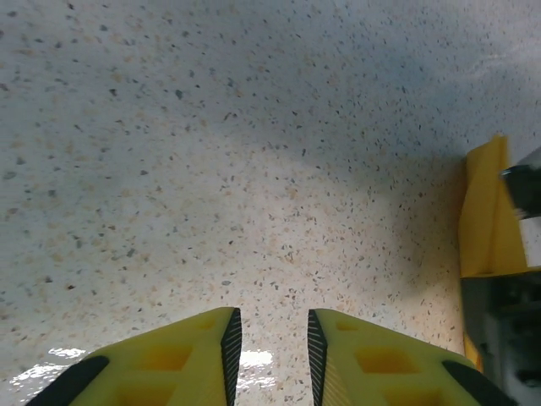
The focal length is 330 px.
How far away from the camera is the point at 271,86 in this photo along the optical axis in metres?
0.18

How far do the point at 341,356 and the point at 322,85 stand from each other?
0.16 meters

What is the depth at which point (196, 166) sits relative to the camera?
15.6 cm

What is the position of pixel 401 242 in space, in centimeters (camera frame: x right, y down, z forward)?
(9.0, 2.7, 22.5)

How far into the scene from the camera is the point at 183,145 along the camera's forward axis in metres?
0.15

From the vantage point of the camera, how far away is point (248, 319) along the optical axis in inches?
6.66

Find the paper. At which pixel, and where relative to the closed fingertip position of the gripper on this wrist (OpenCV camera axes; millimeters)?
(486,211), offset (144, -28, 126)

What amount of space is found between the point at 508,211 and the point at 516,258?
0.094ft

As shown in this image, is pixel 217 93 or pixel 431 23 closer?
pixel 217 93

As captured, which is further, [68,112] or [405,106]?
[405,106]

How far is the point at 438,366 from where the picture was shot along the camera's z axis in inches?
2.31

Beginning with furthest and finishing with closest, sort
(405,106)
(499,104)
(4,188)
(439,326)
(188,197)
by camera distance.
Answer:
(499,104) > (439,326) > (405,106) > (188,197) > (4,188)

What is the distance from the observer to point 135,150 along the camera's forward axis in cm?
14.3

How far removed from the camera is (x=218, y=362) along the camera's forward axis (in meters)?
0.06

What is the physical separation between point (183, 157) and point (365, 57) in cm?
13.6

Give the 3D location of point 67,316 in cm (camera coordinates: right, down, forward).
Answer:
(-8.1, 4.6, 13.0)

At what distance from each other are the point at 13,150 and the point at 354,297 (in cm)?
18.7

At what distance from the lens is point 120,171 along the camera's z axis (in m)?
0.14
